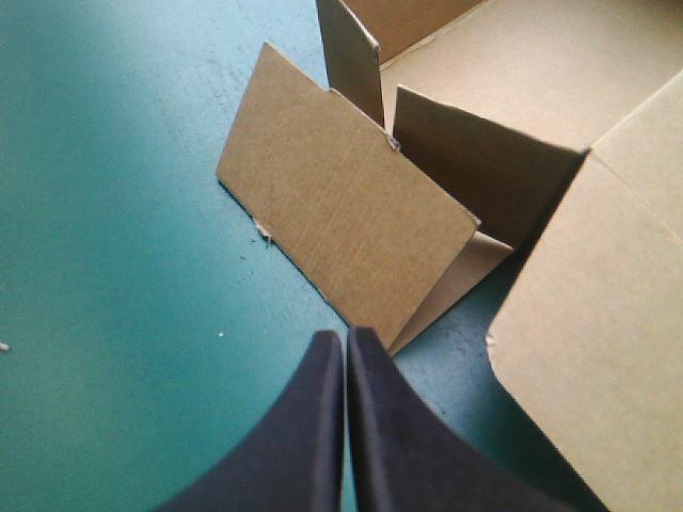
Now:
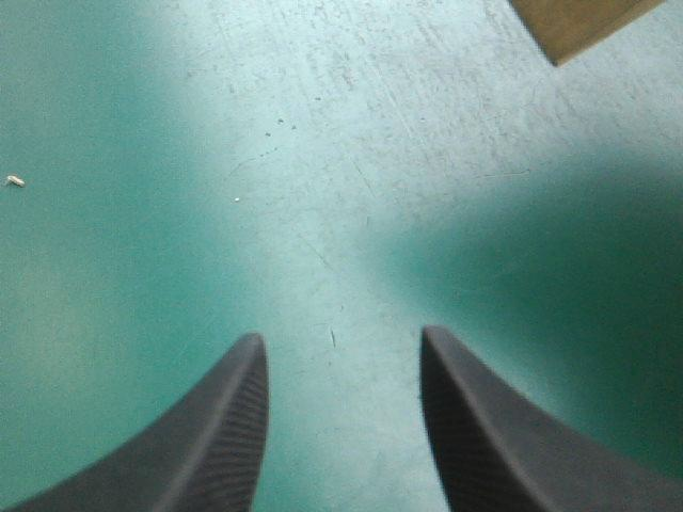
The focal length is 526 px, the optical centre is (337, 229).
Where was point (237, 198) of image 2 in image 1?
[221, 334]
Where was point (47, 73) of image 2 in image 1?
[17, 221]
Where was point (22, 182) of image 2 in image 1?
[7, 348]
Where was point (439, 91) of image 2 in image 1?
hidden
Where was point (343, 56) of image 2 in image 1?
hidden
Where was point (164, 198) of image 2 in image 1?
[150, 344]
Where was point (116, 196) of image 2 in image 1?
[103, 349]
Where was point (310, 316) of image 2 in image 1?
hidden
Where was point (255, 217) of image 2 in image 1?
[241, 352]
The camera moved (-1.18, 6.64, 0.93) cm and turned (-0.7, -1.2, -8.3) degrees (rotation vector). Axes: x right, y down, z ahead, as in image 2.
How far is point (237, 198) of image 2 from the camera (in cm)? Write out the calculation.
Same point in image 1: (221, 334)
Lens distortion: small
With the camera's turn undone = (221, 334) rotated by (0.7, 1.2, 8.3) degrees = (219, 310)
Disparity in y = 310 - 198 = 112 px
Pixels from centre = 310 - 229 = 81 px
Depth = (focal length * move down - pixels from centre * move ahead) / disparity = (526 * 6.64 - 81 * 0.93) / 112 = (3492.64 - 75.33) / 112 = 3417.31 / 112 = 30.5 cm
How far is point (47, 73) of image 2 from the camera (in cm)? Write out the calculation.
Same point in image 1: (17, 221)
Lens distortion: small
With the camera's turn undone = (17, 221) rotated by (0.7, 1.2, 8.3) degrees = (37, 170)
Disparity in y = 170 - 73 = 97 px
Pixels from centre = 170 - 229 = -59 px
Depth = (focal length * move down - pixels from centre * move ahead) / disparity = (526 * 6.64 - (-59) * 0.93) / 97 = (3492.64 - (-54.87)) / 97 = 3547.51 / 97 = 36.6 cm
